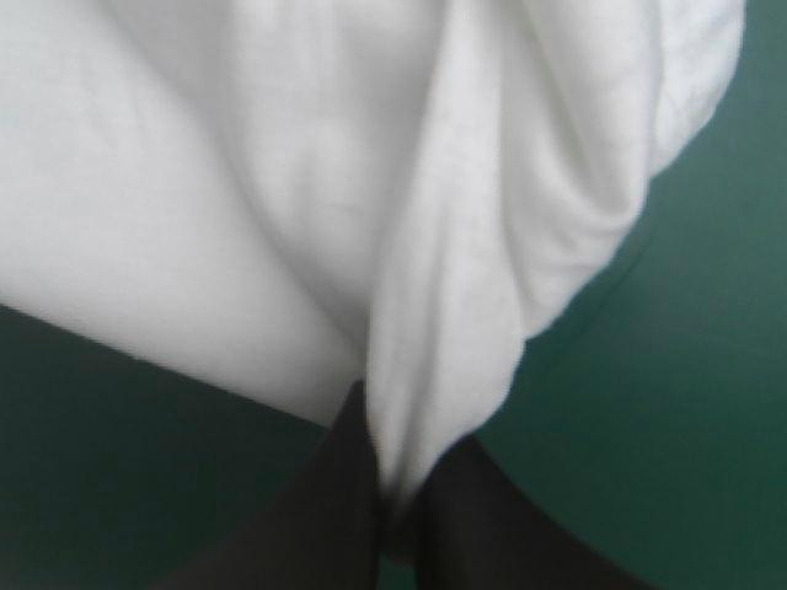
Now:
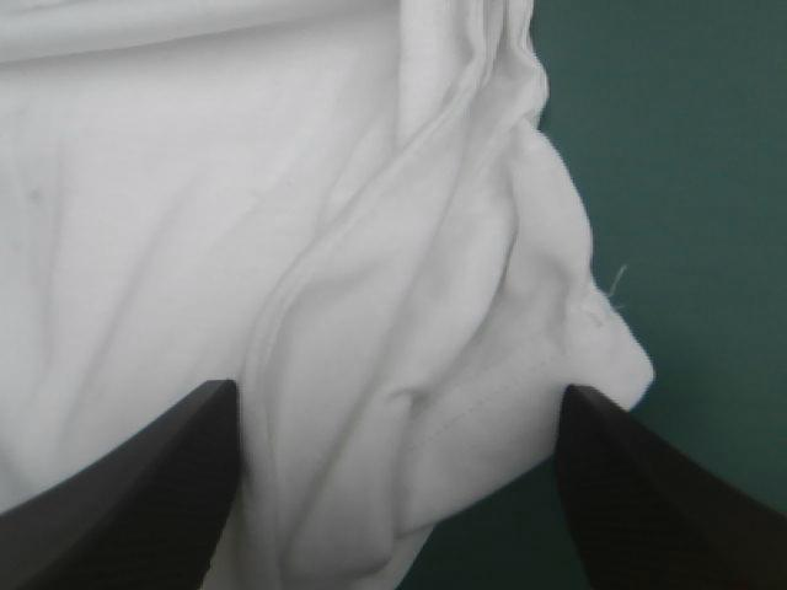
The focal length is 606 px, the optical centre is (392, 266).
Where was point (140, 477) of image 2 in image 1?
on the gripper
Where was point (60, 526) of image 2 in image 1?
on the gripper
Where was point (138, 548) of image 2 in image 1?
on the gripper
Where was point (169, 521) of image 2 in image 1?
on the gripper
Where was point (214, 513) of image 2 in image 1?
on the gripper
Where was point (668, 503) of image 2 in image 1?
on the gripper
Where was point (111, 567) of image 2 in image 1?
on the gripper
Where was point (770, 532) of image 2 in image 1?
on the gripper
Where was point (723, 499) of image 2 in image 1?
on the gripper
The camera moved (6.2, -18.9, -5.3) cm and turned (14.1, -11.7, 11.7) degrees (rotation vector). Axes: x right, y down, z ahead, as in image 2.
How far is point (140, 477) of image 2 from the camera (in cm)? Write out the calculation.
In image 1: it moves with the camera, so can't triangulate
Depth by eye ≈ 8.3 cm
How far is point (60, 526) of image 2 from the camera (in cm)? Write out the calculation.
In image 1: it moves with the camera, so can't triangulate
Depth by eye ≈ 7.0 cm
